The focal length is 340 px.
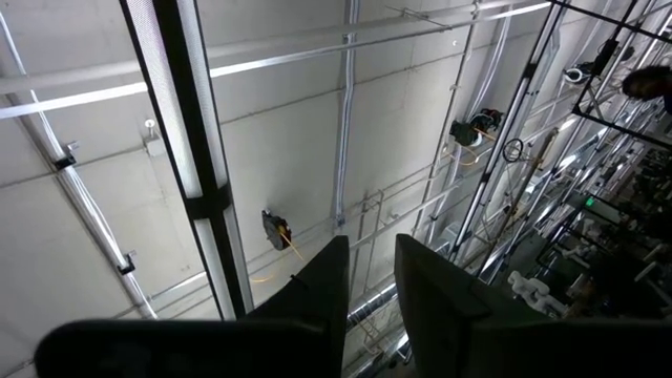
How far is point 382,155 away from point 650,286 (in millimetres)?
2722

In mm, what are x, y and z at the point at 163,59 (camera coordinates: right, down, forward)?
(-528, -398, 1022)

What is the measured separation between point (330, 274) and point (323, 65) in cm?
243.9

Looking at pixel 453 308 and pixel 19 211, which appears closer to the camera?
pixel 453 308

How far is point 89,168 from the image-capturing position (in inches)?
69.58

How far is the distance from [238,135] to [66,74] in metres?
0.998

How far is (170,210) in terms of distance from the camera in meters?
2.216

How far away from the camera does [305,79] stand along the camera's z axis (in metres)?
2.315

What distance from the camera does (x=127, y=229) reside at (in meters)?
2.106

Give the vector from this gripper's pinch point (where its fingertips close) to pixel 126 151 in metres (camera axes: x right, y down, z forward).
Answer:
(-1.160, -0.229, 1.728)

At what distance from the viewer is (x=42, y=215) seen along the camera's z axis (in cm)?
176.1

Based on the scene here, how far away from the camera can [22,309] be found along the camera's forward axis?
6.506ft

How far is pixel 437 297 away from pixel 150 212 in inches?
94.19

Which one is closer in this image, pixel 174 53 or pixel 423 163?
pixel 174 53

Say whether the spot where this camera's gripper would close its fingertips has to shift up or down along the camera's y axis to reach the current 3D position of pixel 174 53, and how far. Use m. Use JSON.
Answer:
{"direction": "up", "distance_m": 0.438}

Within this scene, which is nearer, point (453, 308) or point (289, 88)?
point (453, 308)

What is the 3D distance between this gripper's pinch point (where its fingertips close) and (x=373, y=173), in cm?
331.6

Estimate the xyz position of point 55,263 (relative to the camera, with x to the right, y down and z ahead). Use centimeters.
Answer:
(-163.1, 42.1, 194.0)

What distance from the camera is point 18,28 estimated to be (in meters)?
1.277

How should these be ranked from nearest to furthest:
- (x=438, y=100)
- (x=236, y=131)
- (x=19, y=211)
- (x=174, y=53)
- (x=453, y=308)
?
(x=453, y=308), (x=174, y=53), (x=19, y=211), (x=236, y=131), (x=438, y=100)

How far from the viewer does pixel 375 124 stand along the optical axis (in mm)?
3002

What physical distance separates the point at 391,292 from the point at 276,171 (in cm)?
323.6

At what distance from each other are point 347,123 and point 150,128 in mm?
1444

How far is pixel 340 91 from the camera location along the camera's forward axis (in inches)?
101.19

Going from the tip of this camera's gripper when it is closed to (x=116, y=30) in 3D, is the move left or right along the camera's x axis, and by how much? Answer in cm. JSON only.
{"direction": "left", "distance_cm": 97.1}

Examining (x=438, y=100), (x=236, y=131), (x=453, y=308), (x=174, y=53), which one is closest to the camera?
(x=453, y=308)

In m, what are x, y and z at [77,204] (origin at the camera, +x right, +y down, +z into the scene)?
(-1.412, 0.076, 1.824)
